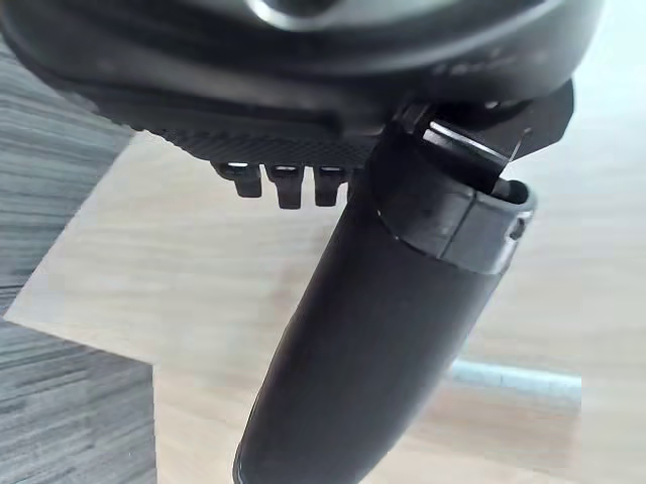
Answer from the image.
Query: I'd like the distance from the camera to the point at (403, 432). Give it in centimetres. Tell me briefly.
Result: The point at (403, 432) sits 7 centimetres from the camera.
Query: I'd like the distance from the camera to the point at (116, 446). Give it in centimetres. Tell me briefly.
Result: The point at (116, 446) sits 62 centimetres from the camera.
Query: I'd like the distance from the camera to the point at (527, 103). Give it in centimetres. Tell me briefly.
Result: The point at (527, 103) sits 5 centimetres from the camera.
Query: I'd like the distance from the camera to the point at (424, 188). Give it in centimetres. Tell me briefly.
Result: The point at (424, 188) sits 5 centimetres from the camera.
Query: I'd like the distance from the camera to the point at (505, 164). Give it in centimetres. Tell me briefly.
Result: The point at (505, 164) sits 5 centimetres from the camera.
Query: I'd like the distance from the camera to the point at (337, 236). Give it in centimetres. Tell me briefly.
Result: The point at (337, 236) sits 6 centimetres from the camera.
